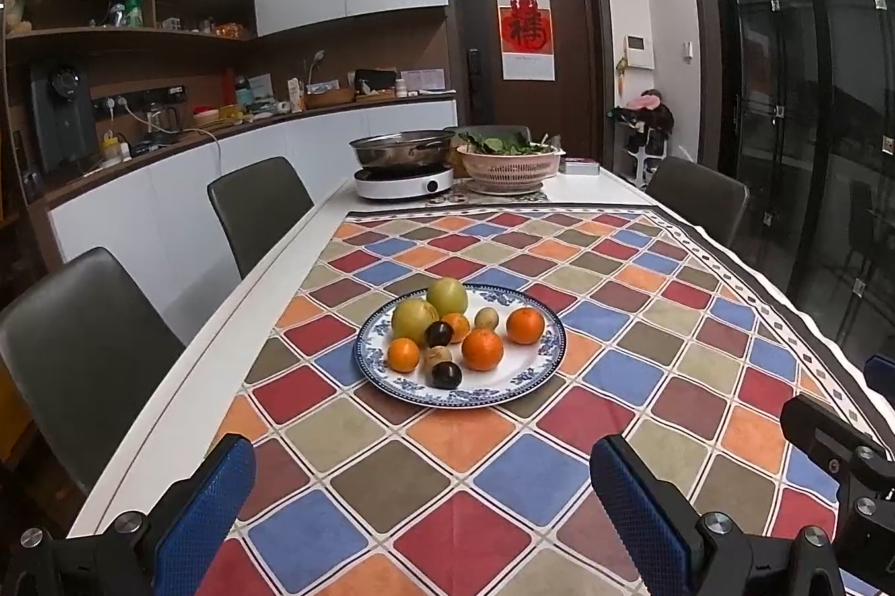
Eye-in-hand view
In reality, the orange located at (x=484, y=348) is 4cm wide.
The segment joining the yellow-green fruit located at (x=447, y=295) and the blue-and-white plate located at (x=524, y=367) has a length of 12cm.
